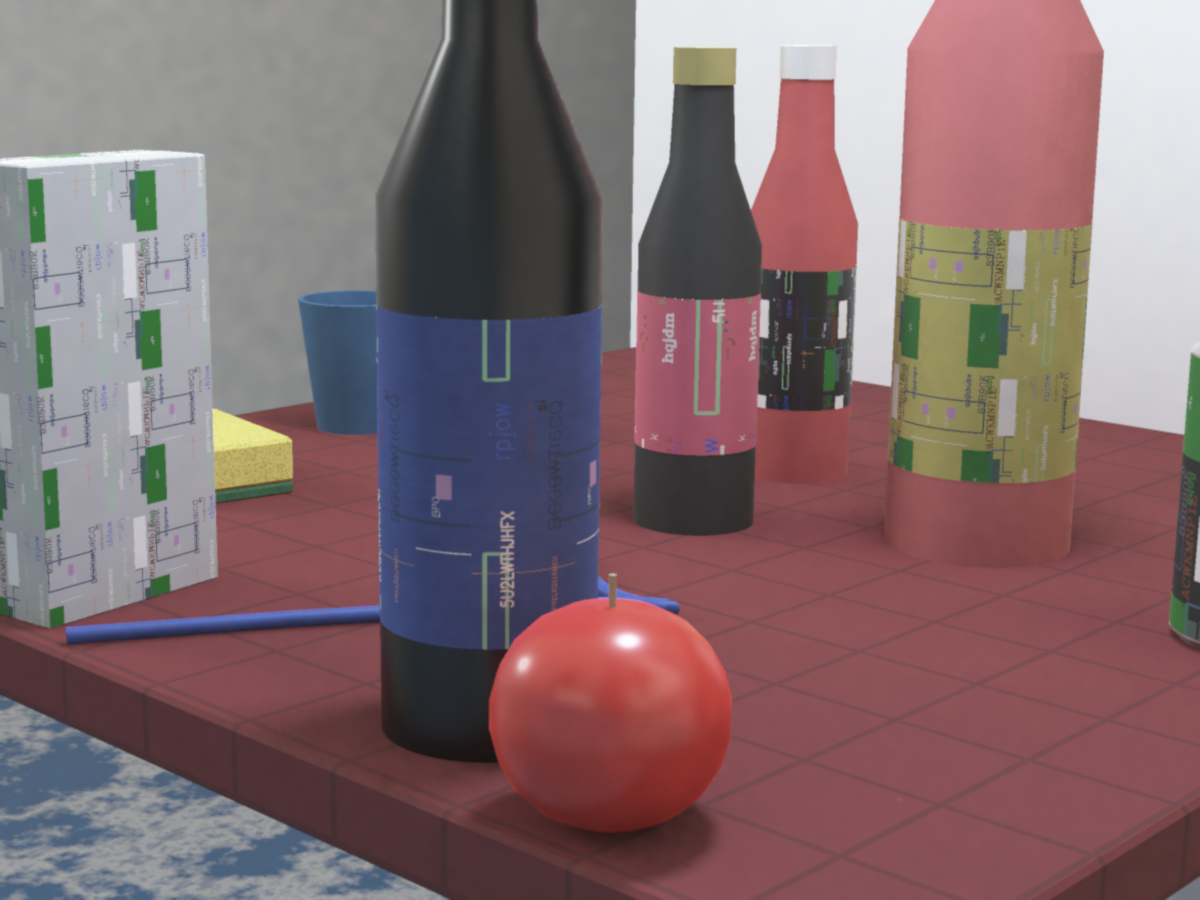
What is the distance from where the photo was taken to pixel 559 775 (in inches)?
22.40

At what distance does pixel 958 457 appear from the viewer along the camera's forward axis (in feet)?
2.902

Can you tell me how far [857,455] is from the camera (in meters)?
1.117

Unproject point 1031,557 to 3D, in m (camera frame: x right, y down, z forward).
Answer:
(0.199, 0.050, 0.895)

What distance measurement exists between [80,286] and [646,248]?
277mm

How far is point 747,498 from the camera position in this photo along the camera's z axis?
0.950m

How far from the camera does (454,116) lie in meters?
0.618

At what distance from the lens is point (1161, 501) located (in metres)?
1.020

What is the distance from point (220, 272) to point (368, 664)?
333.9 centimetres

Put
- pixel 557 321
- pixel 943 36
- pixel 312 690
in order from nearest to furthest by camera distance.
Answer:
1. pixel 557 321
2. pixel 312 690
3. pixel 943 36

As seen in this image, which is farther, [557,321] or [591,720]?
[557,321]

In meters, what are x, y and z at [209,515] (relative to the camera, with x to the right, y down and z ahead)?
(-0.171, 0.029, 0.849)

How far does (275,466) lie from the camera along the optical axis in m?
1.003

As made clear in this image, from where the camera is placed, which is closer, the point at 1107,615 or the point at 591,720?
the point at 591,720

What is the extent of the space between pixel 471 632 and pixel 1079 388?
0.380m

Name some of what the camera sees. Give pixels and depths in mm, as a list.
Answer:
- bottle (698, 318): 916 mm

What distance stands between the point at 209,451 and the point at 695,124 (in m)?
0.273

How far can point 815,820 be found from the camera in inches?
23.95
